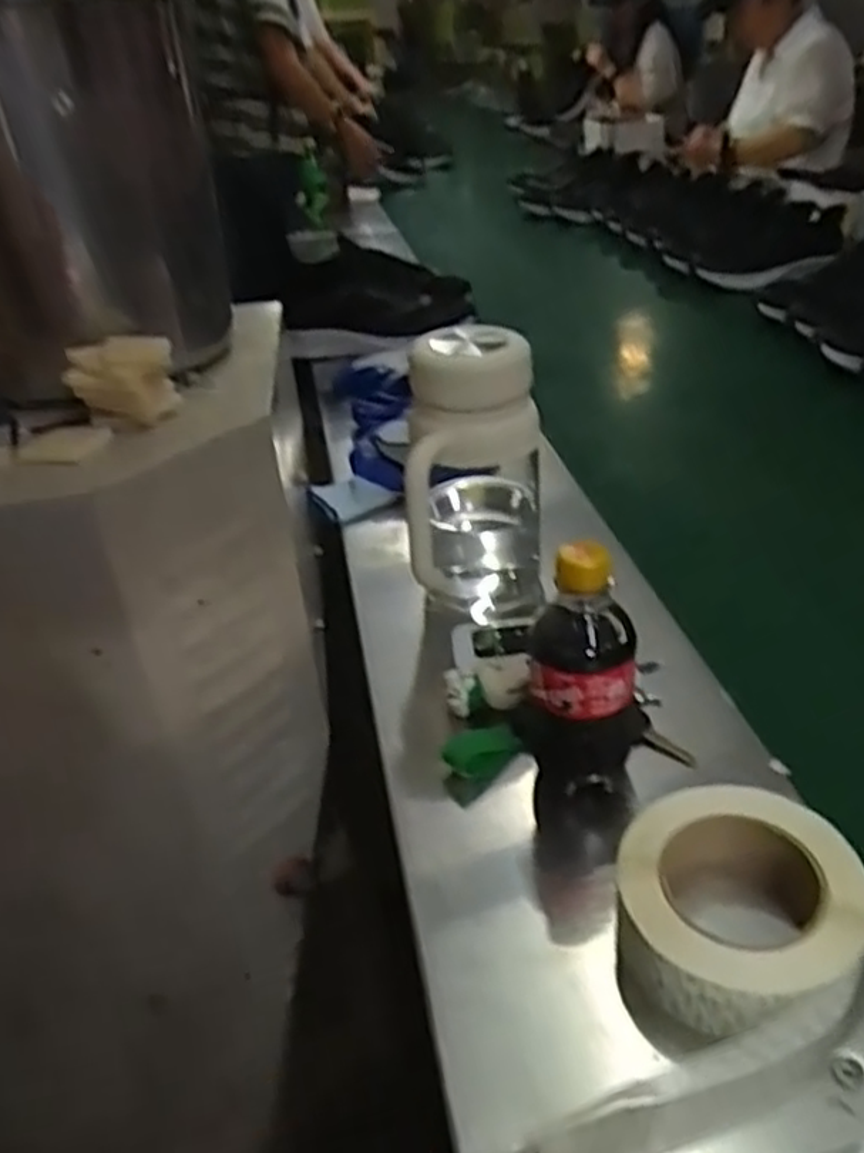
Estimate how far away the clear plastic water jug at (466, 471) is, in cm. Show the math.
Opposite edges: (471, 323), (475, 620)
True size ≈ 23.1 cm
Apparent size = √((475 - 471)² + (620 - 323)²) = 297 px
Focal length ≈ 890 px
Depth = focal length · true size / apparent size = 890 · 23.1 / 297 = 69.2 cm
